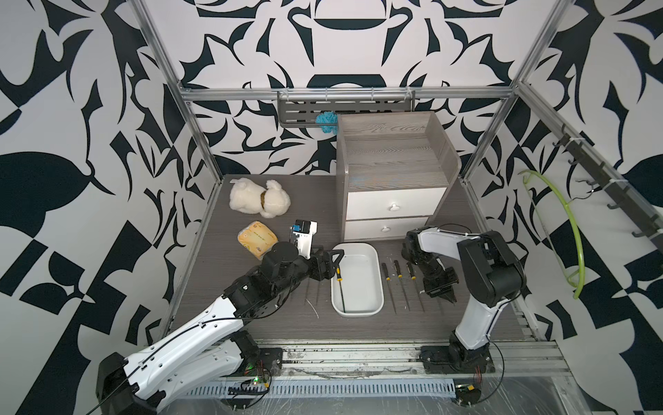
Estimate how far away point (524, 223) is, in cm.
91.4
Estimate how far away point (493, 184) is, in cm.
109.2
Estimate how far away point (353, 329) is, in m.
0.811
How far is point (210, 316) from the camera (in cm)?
48.2
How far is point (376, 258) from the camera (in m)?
0.895
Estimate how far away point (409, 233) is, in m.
0.756
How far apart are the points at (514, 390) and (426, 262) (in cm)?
41.3
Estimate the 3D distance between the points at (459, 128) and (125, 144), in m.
1.161
